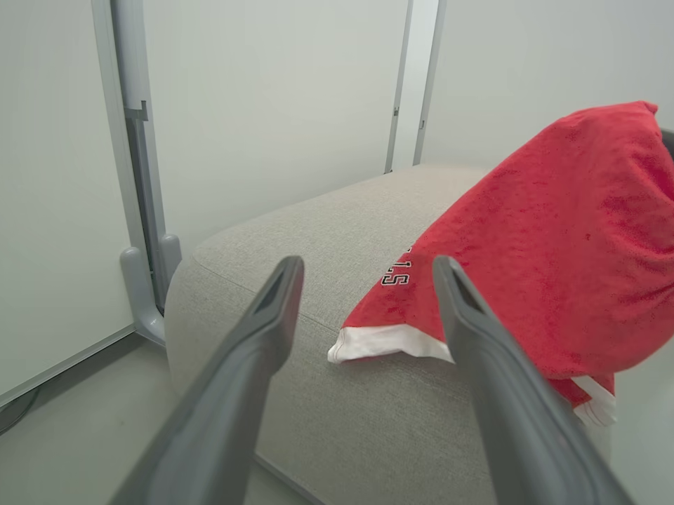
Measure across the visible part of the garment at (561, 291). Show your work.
True span ≈ 14.3 cm
Edge pixels: (456, 202), (641, 360)
Span in the image = √((641 - 456)² + (360 - 202)²) = 243 px
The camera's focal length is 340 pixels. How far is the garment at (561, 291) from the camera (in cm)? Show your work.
Depth = focal length · true span / span in the image = 340 · 14.3 / 243 = 20.0 cm
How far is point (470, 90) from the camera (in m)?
1.29
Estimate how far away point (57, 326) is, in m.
0.55
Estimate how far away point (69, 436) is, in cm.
53.1
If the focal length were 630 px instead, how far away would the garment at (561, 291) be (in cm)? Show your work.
Depth = focal length · true span / span in the image = 630 · 14.3 / 243 = 37.1 cm
